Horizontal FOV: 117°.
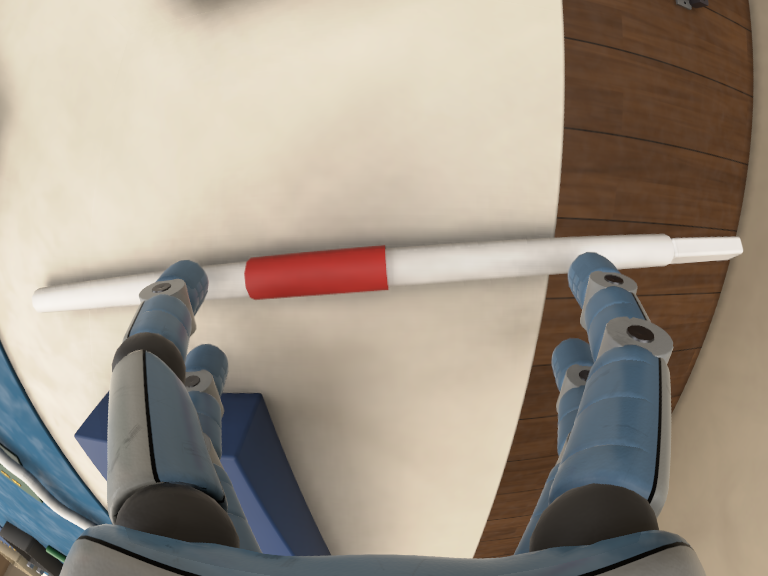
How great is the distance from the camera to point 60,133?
0.135 meters

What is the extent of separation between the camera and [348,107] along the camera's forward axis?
13.8 centimetres

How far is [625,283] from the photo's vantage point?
9.8cm

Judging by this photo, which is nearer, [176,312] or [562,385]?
[176,312]

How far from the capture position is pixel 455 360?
188 mm

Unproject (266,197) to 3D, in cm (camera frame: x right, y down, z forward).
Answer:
(-5.1, -3.9, 15.3)

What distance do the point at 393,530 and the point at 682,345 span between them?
54.87 inches

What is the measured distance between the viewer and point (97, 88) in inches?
5.02

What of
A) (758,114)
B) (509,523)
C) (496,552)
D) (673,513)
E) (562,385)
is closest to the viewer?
(562,385)

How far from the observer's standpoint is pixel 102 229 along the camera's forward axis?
0.520 ft

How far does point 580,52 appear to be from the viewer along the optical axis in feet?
2.385

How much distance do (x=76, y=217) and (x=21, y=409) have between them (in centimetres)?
24.1

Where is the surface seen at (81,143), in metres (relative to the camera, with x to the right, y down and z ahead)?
(-0.155, -0.074, 0.139)

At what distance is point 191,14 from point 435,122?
118mm

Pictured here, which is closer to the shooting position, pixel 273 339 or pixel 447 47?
pixel 447 47

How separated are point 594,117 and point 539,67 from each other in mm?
894

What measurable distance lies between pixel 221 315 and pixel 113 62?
0.141 meters

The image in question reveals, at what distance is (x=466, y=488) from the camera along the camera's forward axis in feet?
0.775

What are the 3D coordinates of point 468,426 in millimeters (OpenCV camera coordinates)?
(50, 82, 208)

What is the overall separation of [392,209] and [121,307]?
0.161 meters

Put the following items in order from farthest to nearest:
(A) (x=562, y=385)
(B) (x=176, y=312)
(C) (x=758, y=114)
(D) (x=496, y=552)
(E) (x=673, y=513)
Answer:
(D) (x=496, y=552) > (E) (x=673, y=513) > (C) (x=758, y=114) > (A) (x=562, y=385) > (B) (x=176, y=312)

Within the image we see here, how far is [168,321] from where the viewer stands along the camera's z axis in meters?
0.087

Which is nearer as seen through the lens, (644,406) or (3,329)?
(644,406)
